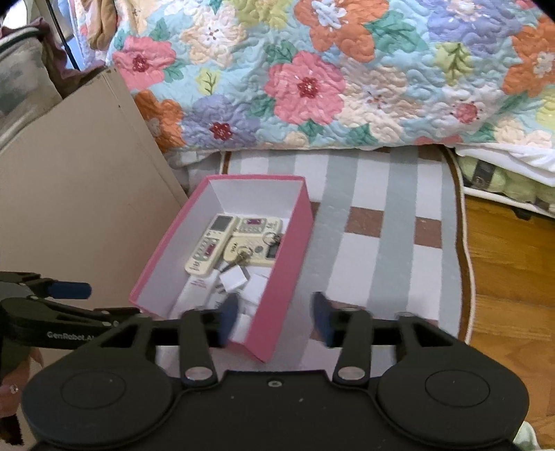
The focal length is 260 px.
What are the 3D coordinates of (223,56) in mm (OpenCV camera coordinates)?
(-93, -348, 391)

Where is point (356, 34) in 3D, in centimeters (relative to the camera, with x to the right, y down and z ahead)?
(12.2, -30.4, 27.6)

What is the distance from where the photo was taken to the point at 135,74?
42.1 cm

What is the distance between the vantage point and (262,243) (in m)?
0.471

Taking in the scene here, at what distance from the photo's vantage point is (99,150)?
0.339 m

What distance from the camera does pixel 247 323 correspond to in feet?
1.213

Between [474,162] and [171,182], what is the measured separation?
24.81 inches

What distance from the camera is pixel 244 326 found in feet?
1.198

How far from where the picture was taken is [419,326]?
0.078m

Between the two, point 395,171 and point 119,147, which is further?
point 395,171

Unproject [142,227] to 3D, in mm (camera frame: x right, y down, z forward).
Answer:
(-255, -27, 459)

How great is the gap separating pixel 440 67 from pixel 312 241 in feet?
1.209

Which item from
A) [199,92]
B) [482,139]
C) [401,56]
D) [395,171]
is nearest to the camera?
[401,56]

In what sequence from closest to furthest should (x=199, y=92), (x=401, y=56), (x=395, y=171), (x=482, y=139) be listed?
(x=401, y=56)
(x=482, y=139)
(x=199, y=92)
(x=395, y=171)

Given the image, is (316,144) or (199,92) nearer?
(199,92)

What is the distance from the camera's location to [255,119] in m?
0.464

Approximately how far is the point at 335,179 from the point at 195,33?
0.428m

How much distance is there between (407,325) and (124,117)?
0.493 m

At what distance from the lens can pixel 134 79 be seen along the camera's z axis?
16.56 inches

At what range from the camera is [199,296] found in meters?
0.436

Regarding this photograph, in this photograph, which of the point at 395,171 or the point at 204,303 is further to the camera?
the point at 395,171

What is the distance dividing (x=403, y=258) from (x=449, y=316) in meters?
0.129

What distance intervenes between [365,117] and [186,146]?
36.9cm
